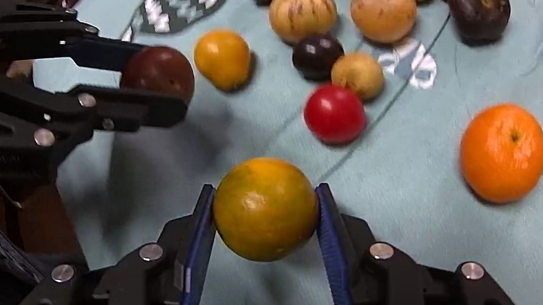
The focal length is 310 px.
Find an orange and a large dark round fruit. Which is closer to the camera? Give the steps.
Orange: at (503, 150), depth ≈ 10.0 cm
Large dark round fruit: at (315, 54), depth ≈ 17.4 cm
Comparison: 10.0 < 17.4
Closer: orange
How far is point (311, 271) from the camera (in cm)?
13.3
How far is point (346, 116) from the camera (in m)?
0.147
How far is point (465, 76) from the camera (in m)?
0.153
